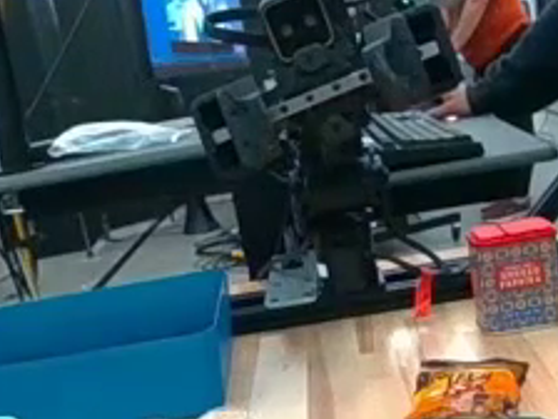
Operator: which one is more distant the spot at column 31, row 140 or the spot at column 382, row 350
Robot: The spot at column 31, row 140.
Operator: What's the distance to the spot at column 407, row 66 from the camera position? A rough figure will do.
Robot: Approx. 56 centimetres.
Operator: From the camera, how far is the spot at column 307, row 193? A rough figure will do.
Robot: Approx. 73 centimetres.
